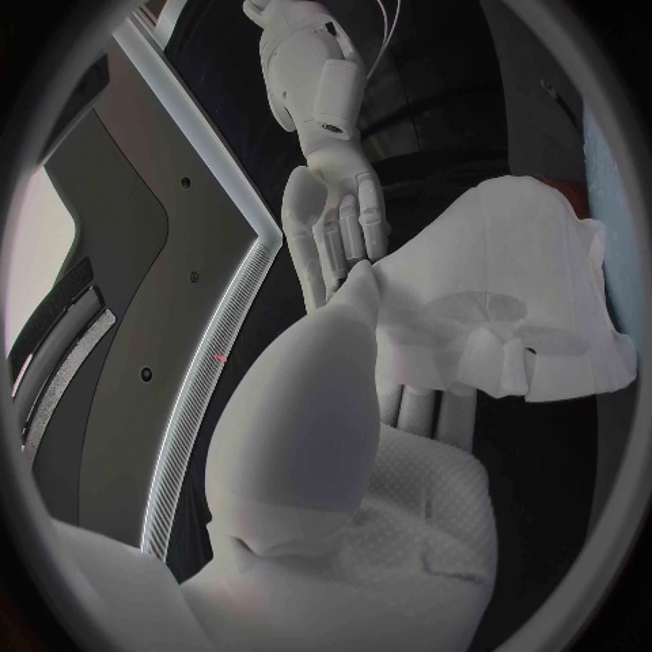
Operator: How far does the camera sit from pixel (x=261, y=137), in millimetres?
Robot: Around 1023 millimetres.
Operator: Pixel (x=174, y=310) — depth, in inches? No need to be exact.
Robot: The camera is 40 inches from pixel (x=174, y=310).
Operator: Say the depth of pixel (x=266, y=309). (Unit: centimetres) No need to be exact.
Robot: I'd say 129 centimetres.
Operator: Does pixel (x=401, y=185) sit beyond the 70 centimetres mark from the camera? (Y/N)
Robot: Y
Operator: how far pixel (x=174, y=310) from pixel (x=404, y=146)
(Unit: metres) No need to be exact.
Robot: Roughly 1.67 metres.
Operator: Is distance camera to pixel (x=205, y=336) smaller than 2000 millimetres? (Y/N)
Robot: Y
